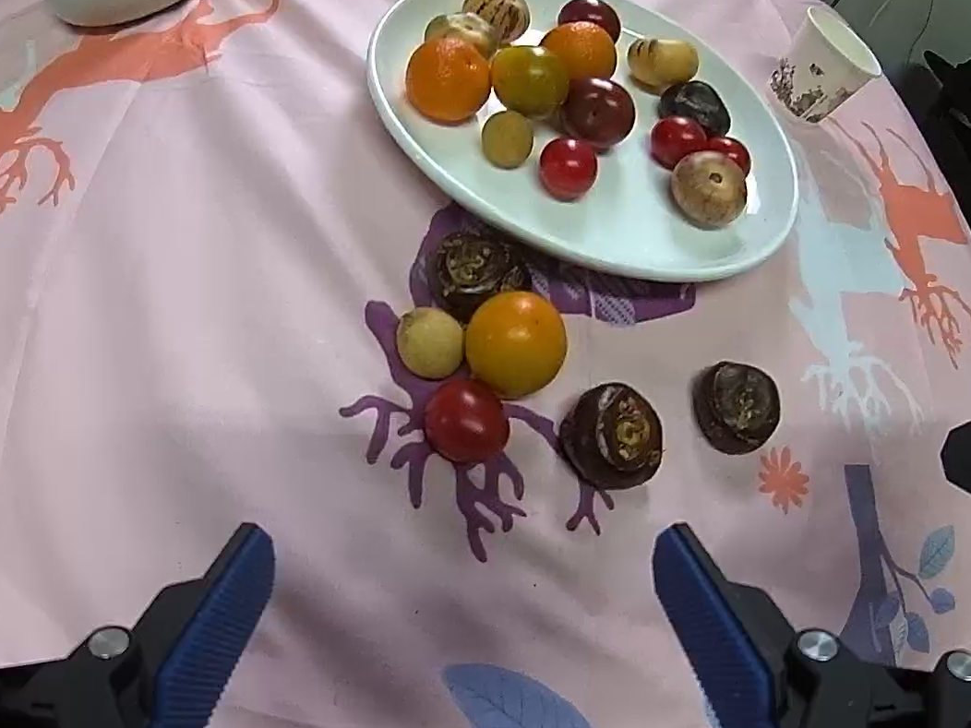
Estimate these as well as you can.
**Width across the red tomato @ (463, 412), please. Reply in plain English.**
About 0.031 m.

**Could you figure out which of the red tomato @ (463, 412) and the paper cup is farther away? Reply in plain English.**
It would be the paper cup.

